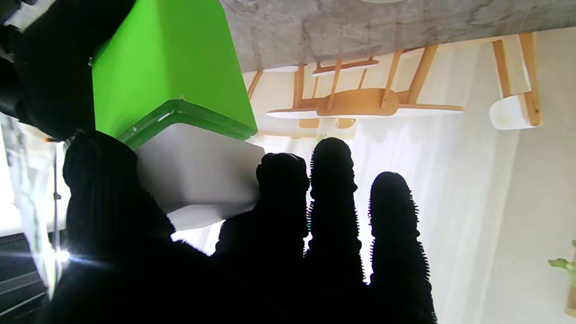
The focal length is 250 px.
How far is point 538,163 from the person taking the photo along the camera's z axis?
29.3 cm

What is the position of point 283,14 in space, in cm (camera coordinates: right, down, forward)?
(0.3, -22.3, 36.3)

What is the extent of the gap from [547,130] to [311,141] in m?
0.351

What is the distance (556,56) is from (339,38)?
0.289 meters

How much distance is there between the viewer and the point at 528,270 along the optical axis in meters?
0.275

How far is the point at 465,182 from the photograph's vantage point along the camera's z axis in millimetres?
333

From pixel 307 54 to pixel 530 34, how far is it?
347mm

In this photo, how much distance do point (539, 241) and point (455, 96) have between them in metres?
0.215

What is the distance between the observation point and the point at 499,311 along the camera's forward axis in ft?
0.925

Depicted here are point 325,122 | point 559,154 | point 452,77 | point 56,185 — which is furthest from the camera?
point 56,185

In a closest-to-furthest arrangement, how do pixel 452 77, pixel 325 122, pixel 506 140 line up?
pixel 506 140 → pixel 452 77 → pixel 325 122

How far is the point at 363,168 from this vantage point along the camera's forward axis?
1.418ft

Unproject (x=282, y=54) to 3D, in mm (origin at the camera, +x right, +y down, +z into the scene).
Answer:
(3, -239, 531)

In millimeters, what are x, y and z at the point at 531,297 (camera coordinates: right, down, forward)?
(280, 148, 269)

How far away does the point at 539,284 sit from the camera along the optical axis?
267 millimetres

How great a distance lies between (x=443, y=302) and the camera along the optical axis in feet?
1.035

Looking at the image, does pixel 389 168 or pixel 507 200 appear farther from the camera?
pixel 389 168

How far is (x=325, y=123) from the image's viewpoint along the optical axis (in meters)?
0.515

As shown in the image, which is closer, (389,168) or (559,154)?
(559,154)

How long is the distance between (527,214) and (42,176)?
1.682 m

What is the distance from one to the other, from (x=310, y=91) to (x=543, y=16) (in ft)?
1.242

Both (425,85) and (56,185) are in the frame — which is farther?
(56,185)

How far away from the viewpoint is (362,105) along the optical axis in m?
0.467
